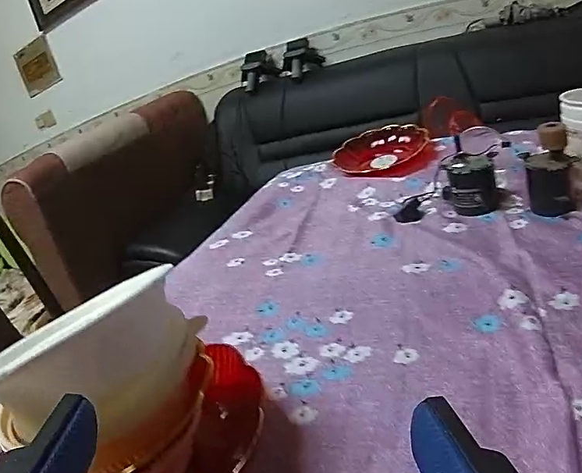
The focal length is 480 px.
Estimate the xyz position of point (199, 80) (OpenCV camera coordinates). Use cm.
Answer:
(-40.1, -70.4, 205.2)

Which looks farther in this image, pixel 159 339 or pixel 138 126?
pixel 138 126

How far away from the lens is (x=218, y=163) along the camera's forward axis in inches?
72.73

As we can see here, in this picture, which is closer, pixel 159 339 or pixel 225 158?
pixel 159 339

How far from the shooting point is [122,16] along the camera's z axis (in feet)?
6.589

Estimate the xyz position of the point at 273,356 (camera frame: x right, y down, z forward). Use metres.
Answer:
(-0.014, 0.101, 0.398)

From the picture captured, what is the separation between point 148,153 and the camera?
5.636 feet

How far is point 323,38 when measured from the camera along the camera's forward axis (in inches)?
70.34

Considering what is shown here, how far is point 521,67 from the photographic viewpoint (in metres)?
1.365

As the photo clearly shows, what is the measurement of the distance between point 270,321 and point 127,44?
6.733ft

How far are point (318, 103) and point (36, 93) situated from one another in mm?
1754

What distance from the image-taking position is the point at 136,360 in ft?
0.764

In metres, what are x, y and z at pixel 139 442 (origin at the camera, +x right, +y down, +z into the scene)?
(-0.078, 0.106, 0.223)

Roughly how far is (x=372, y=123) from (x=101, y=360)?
4.916ft

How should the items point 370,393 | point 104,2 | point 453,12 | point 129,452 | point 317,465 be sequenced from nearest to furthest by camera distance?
point 129,452, point 317,465, point 370,393, point 453,12, point 104,2

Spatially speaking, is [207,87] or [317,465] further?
[207,87]

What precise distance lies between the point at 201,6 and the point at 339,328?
186.7cm

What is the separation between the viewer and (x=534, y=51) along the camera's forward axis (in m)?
1.341

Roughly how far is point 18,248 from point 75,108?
1.730 metres

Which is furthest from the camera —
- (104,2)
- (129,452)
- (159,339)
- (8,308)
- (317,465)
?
(104,2)

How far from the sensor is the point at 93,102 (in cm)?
230.0

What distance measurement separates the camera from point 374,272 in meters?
0.472

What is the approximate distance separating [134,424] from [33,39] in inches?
105.81
